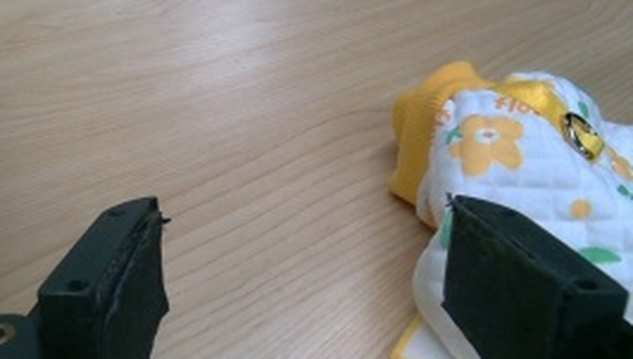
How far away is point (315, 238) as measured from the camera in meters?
0.237

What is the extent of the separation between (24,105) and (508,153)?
0.234m

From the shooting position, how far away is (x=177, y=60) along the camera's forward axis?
0.303m

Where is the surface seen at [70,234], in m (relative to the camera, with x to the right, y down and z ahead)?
(-0.108, 0.024, 0.215)

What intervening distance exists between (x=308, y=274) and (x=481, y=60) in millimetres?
206

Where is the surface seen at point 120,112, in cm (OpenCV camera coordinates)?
(-10.5, -3.6, 26.7)

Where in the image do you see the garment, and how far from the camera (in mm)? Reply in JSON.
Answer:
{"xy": [581, 179], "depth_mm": 197}

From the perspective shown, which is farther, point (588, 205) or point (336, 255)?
point (336, 255)

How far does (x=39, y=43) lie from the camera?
0.293 metres

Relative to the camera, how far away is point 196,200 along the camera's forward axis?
23.9cm

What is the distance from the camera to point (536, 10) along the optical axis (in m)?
0.406

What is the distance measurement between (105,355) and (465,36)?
349mm

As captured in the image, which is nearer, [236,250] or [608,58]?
[236,250]

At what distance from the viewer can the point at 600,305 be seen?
0.230 ft

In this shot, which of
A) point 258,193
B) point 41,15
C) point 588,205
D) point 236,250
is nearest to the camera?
point 588,205

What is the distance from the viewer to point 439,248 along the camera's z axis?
0.189 metres

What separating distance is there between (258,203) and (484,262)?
0.544 feet

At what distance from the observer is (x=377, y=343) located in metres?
0.209
